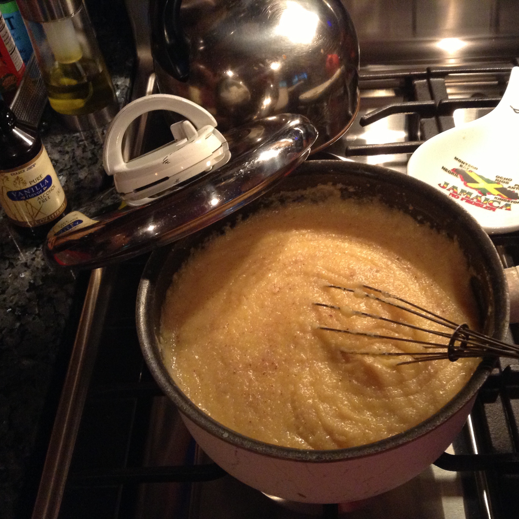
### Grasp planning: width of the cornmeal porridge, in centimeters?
19.7 centimetres.

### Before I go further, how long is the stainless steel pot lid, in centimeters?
17.1 centimetres.

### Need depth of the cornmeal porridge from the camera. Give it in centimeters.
47.4 centimetres.

